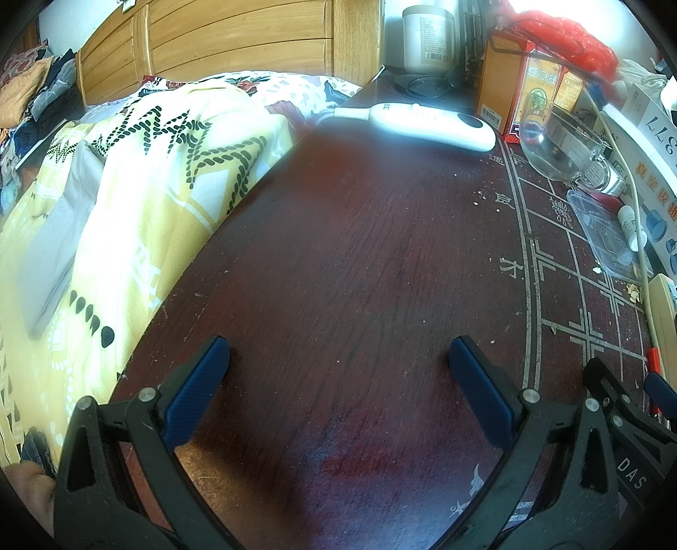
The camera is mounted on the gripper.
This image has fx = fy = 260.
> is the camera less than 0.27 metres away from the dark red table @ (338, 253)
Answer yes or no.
yes
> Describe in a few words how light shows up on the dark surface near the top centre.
a bright, bluish glare
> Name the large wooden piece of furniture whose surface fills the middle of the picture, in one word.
table
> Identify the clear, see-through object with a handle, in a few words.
a glass mug
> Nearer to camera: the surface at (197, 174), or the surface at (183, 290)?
the surface at (183, 290)
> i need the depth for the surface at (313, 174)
approx. 0.208 metres
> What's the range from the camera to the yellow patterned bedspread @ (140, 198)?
approx. 0.147 metres
